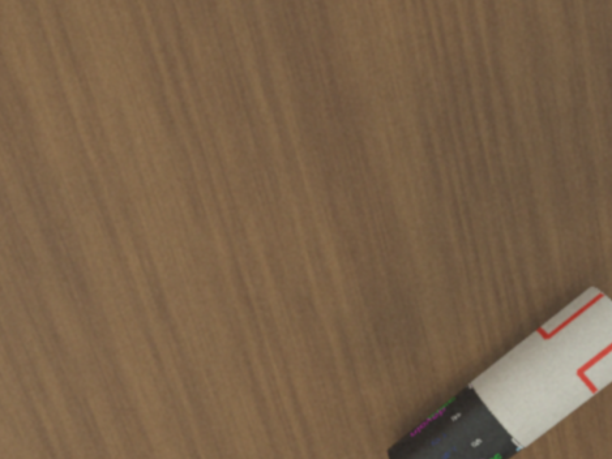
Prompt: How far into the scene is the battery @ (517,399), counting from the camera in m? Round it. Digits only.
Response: 0.17

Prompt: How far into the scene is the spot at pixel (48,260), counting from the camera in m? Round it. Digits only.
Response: 0.18

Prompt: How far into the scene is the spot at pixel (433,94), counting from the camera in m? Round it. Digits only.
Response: 0.17

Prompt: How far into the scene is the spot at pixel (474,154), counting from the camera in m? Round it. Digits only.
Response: 0.18

